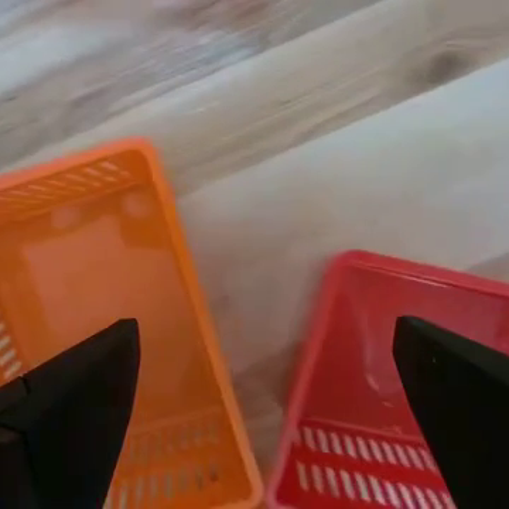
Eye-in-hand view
Operator: How far ahead of your fingertips is the orange basket @ (37,283), counting only the way the gripper faces?
Robot: Roughly 0.112m.
Operator: Measured only along the gripper's pointing direction, how far away from the fingertips is the red basket @ (365,365)?
Robot: Roughly 0.114m.
Operator: In the gripper's frame, what is the left/right and up/down move toward the red basket @ (365,365)?
Robot: Right: 0.065m and down: 0.081m.
Operator: which way to nudge the arm for the orange basket @ (37,283), left or right
Robot: Left.
